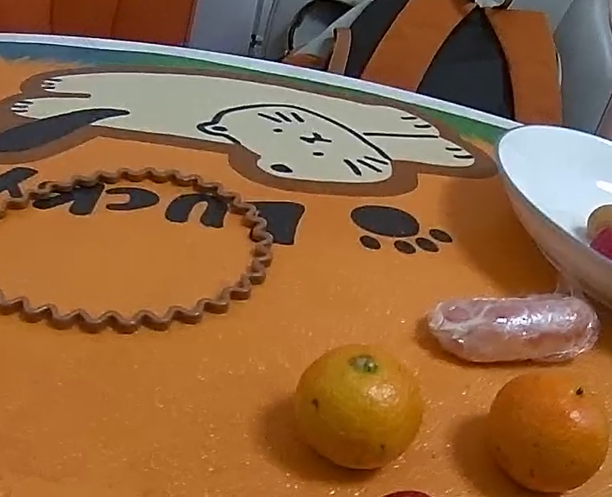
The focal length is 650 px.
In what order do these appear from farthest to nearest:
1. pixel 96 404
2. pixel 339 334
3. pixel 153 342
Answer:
pixel 339 334, pixel 153 342, pixel 96 404

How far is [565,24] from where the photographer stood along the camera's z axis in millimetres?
795

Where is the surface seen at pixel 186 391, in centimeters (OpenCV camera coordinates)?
(-4.2, 4.8, 21.7)

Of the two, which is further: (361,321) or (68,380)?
(361,321)

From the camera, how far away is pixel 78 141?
1.185ft

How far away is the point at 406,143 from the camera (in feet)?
1.43

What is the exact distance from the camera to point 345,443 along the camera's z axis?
0.606 feet

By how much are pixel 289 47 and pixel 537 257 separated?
1.807ft

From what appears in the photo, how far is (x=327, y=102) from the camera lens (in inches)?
18.63

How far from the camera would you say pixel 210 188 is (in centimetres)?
33.0

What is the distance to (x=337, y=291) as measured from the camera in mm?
279

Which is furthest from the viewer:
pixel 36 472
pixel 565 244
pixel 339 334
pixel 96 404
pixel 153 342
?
pixel 565 244

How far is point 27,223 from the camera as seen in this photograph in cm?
28.6

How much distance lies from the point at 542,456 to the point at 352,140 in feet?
0.90

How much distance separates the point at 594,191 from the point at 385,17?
0.46 metres

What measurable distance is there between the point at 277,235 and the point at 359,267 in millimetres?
42

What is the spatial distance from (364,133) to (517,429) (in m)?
0.28

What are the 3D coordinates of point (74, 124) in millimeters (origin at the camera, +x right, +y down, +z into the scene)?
(-145, -81, 381)

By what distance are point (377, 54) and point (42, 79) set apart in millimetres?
415

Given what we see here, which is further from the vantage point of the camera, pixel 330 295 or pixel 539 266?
pixel 539 266

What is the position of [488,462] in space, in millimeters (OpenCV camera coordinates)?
(63, 74, 210)

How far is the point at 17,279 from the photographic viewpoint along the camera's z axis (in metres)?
0.25

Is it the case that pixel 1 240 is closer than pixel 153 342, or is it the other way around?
pixel 153 342
